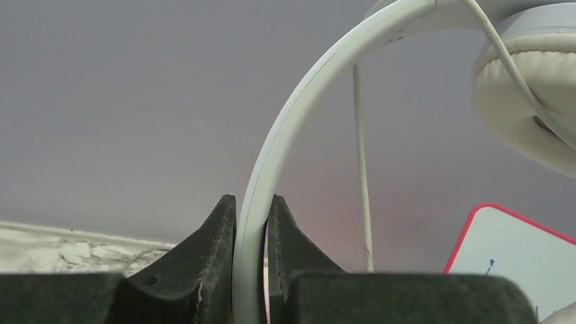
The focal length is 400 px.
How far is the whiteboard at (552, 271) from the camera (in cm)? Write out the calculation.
Actual size ~ 10.2 cm
Opposite edges: (535, 308), (568, 237)
Apparent size = sqrt((568 - 535)**2 + (308 - 237)**2) = 78 px
Distance = focal length * actual size / apparent size = 400 * 10.2 / 78 = 52.3 cm
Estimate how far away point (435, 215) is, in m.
0.632
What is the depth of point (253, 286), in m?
0.110
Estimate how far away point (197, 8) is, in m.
0.429
